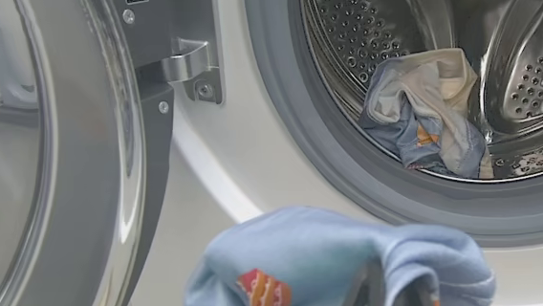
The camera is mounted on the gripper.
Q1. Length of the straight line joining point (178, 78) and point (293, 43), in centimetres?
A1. ~8.0 centimetres

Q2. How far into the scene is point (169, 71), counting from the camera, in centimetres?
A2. ~33.0 centimetres

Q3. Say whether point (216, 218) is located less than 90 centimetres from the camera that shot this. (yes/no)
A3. yes

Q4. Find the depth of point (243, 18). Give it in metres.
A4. ~0.336 metres

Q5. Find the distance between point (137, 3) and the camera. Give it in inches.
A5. ~11.3 inches

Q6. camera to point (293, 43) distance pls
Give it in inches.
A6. ~13.3 inches

